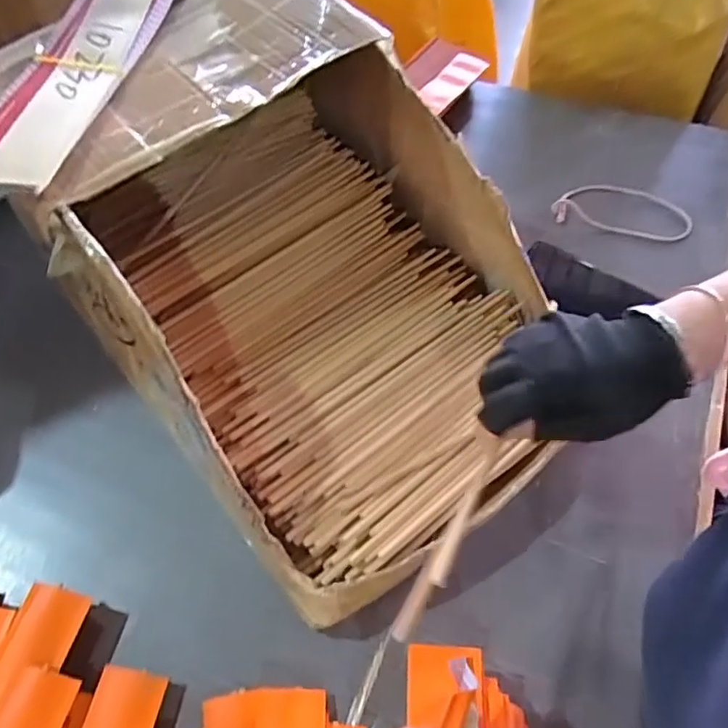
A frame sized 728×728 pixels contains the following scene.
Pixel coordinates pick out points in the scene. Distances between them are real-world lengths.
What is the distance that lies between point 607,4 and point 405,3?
0.49 metres

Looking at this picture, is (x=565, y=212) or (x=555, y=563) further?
(x=565, y=212)

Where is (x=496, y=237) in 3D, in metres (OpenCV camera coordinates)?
(0.116, -0.111, 0.508)

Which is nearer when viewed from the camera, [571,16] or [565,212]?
[565,212]

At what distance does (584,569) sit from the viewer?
437 mm

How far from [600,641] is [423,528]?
0.491 feet

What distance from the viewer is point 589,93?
824mm

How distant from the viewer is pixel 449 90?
2.416 ft

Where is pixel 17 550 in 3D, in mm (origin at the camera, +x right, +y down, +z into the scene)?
(-288, 156, 466)

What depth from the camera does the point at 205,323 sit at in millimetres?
462

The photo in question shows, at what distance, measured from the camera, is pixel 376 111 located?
1.601 ft

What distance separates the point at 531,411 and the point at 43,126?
0.38 m

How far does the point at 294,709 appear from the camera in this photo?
0.38m

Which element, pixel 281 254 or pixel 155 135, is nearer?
pixel 155 135

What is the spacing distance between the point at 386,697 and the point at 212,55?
0.49 meters

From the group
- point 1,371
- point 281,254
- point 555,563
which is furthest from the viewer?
point 1,371

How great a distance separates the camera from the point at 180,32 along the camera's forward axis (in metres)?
0.47

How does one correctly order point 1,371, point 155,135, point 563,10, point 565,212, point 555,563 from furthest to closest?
point 563,10 → point 565,212 → point 1,371 → point 555,563 → point 155,135

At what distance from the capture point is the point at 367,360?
487mm

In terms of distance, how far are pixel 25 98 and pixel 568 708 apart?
1.880ft

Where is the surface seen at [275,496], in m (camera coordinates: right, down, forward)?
(-0.065, 0.097, 0.417)

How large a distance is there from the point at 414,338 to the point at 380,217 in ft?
0.43

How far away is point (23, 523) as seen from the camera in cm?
48.0
